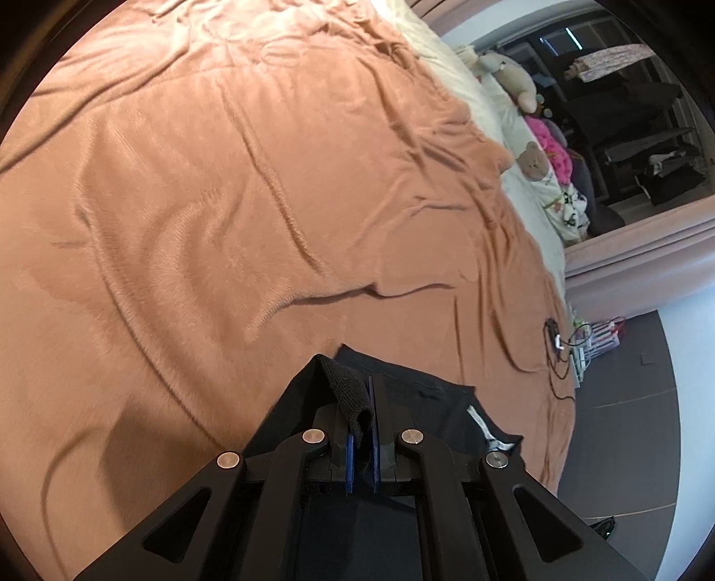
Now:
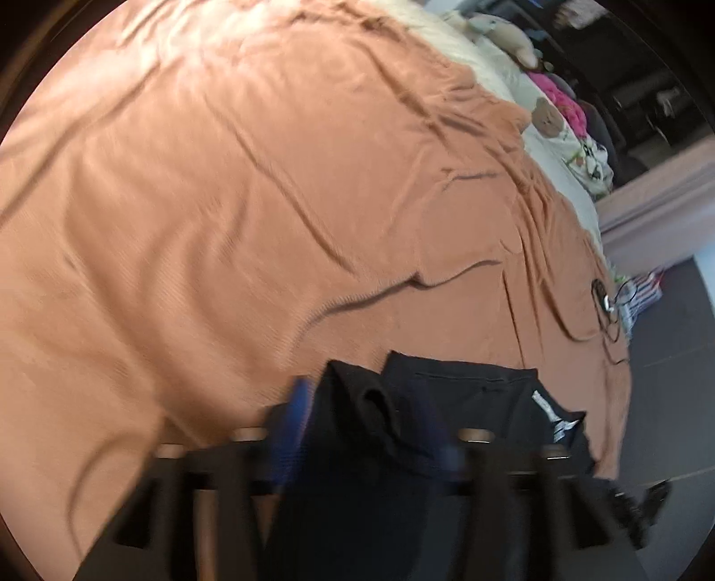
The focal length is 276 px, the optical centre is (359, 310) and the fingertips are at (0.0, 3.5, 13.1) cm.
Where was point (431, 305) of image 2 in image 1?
[383, 313]
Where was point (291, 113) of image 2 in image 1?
[293, 123]
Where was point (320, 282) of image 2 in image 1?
[291, 276]
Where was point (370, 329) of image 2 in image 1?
[327, 323]
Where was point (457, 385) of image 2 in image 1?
[397, 385]
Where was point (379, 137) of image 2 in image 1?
[364, 159]
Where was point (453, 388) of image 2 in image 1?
[393, 387]
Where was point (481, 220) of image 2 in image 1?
[442, 247]
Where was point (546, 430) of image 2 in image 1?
[480, 445]
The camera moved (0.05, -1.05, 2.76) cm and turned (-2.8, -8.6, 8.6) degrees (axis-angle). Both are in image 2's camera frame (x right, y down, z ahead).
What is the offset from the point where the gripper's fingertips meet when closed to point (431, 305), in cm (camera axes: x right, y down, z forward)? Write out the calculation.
In image 1: (383, 313)
Lens distortion: small
With the camera's turn undone = (383, 313) rotated by (2.8, 8.6, -8.6) degrees = (425, 293)
Shift in y = 293 - 305 = -12 px
Pixels from centre = 293 - 310 = -17 px
Depth = (focal length * move down - pixels from centre * move ahead) / shift = (276 * (-1.05) - (-17) * 2.76) / (-12) = (-289.8 - (-46.92)) / (-12) = -242.88 / (-12) = 20.2 cm
Right of the camera = (x - centre x) * depth / focal length = (431 - 359) * 20.2 / 276 = 5.3 cm
Down from the camera = (y - centre y) * depth / focal length = (305 - 310) * 20.2 / 276 = -0.4 cm
From the fingertips = (right, down, depth) - fingertips = (5.3, -0.4, 20.2) - (0.0, 3.5, 13.1) = (5.3, -3.9, 7.1) cm
Between the fingers? no
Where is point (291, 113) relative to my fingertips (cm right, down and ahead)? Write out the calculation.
In image 1: (293, 123)
Lens distortion: too large to triangulate
Depth by eye: about 18.6 cm
Right of the camera: about -5.9 cm
Down from the camera: about -16.9 cm
From the fingertips = (right, down, depth) - fingertips = (-5.9, -16.9, 18.6) - (0.0, 3.5, 13.1) = (-5.9, -20.4, 5.5) cm
Between the fingers? no
